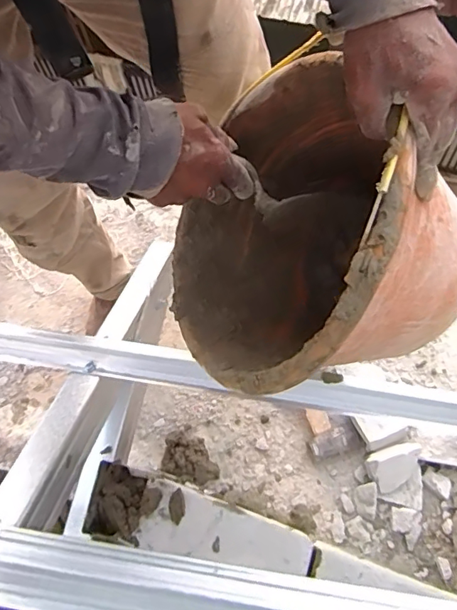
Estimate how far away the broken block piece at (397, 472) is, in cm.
75.8
